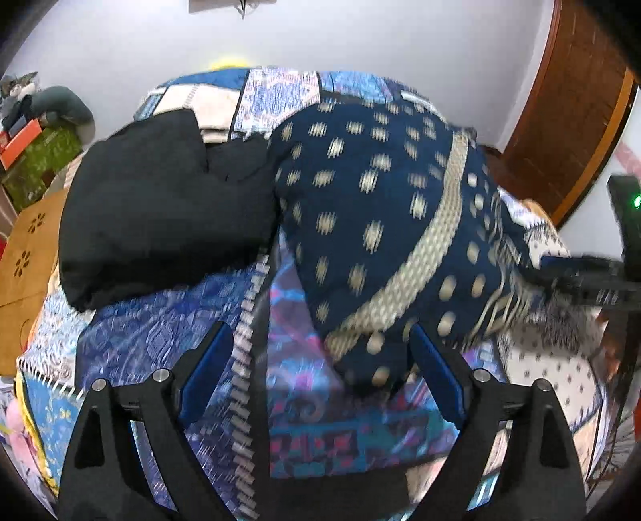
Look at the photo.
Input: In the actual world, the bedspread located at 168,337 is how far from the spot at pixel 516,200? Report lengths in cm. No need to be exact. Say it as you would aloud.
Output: fifty-three centimetres
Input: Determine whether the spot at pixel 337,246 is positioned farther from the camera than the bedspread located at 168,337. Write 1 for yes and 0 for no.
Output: 0
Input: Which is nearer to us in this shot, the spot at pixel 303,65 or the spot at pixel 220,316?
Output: the spot at pixel 220,316
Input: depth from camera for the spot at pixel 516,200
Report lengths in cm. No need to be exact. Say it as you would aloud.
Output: thirty-three centimetres
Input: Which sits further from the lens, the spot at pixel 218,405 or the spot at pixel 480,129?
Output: the spot at pixel 480,129
